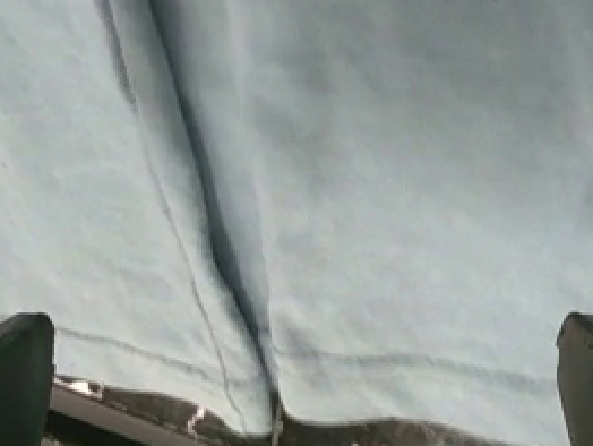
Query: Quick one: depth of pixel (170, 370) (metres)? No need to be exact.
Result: 0.26 metres
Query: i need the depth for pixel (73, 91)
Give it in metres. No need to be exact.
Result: 0.19 metres
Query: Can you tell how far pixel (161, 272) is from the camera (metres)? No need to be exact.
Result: 0.23 metres
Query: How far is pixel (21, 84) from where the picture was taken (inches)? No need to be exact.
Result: 8 inches
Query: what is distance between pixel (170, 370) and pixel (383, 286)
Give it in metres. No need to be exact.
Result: 0.09 metres
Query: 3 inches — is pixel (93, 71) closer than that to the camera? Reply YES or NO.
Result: NO
